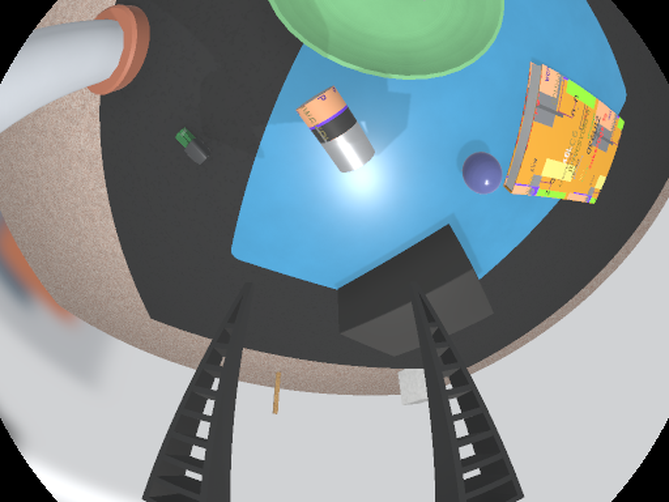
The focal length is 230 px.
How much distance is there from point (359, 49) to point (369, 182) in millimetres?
120

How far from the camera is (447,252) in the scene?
0.224 metres

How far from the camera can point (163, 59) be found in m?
0.110

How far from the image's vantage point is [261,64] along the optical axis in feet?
0.433

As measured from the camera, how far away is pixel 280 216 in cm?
23.4

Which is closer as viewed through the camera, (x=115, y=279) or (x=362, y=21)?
(x=362, y=21)

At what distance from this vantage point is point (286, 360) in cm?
252.7

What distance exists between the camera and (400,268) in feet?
0.854

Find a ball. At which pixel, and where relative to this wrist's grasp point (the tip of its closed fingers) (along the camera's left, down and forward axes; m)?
[482,173], offset (-0.127, -0.085, 0.036)

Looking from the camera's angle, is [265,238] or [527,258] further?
[527,258]

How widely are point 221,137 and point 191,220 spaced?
111 millimetres

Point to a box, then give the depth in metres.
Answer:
(387,297), 0.251 metres

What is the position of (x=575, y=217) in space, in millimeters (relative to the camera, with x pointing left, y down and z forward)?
(-392, -54, 229)

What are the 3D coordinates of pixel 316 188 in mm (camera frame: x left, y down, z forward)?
(17, -58, 213)

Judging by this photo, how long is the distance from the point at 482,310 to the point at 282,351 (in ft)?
1.384

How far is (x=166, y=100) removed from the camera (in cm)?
13.7

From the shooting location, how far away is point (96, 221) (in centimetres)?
102.7

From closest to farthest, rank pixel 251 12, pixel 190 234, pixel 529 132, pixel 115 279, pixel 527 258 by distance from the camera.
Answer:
pixel 251 12 < pixel 529 132 < pixel 190 234 < pixel 527 258 < pixel 115 279

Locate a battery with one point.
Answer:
[336, 130]

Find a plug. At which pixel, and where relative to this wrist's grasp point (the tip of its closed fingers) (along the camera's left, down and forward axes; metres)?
(194,145), offset (0.120, -0.110, 0.037)

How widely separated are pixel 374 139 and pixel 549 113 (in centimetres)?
18.3

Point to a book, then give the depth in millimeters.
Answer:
(553,144), 145 millimeters
